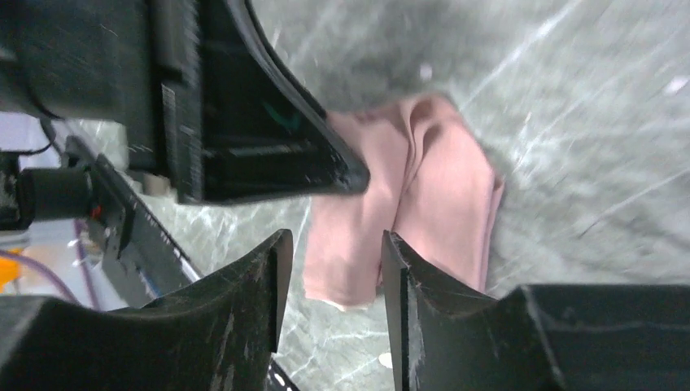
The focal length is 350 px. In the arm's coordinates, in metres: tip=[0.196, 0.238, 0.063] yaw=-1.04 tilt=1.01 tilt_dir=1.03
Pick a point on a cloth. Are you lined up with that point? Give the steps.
Cloth: at (430, 199)
Spot straight below the gripper: (396, 226)
Error right in the image ~ 0.018 m
Error up in the image ~ 0.015 m
Image right, in the arm's axes = (cos(yaw), sin(yaw)) = (cos(-1.04), sin(-1.04)) = (0.506, -0.862)
Image up, in the arm's axes = (-sin(yaw), cos(yaw)) = (0.862, 0.506)
Move = error right * image right + error up * image up = 0.018 * (0.506, -0.862) + 0.015 * (0.862, 0.506) = (0.022, -0.008) m
Target = tip + move = (0.196, 0.238) + (0.022, -0.008) = (0.218, 0.230) m
Length of the move = sqrt(0.022**2 + (-0.008)**2) = 0.023 m
Lined up (within 0.02 m)? 0.023 >= 0.02, so no
